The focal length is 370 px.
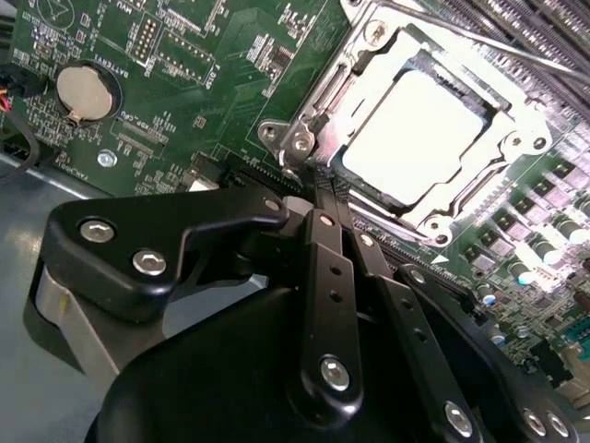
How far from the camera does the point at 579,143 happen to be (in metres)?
0.15

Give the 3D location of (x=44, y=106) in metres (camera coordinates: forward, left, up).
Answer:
(0.143, 0.098, 0.045)

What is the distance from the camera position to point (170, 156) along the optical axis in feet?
0.50

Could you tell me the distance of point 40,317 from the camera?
0.08 m

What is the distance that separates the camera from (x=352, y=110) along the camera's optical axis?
0.441 feet

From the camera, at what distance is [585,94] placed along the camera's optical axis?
13.5cm

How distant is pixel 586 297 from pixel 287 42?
19.1 cm

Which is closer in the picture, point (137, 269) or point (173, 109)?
point (137, 269)

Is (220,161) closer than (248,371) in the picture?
No

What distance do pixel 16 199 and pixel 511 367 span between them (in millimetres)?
175

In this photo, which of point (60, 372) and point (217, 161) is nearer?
point (217, 161)

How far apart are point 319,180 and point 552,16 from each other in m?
0.10

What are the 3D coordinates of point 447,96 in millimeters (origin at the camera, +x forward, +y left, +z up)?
(130, -55, 44)

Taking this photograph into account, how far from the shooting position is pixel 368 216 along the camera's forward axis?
0.537 ft

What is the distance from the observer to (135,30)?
12.8 cm

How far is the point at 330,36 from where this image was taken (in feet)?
0.42

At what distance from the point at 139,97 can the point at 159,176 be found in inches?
1.31
